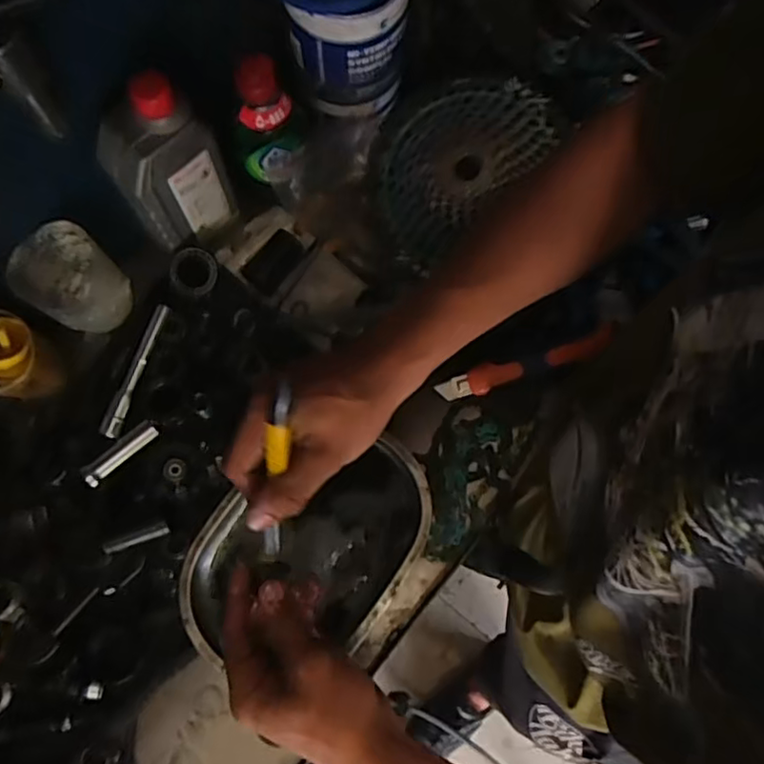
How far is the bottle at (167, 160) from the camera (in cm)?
51.9
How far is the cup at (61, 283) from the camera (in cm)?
52.8
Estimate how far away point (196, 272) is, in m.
0.568
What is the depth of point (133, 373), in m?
0.548
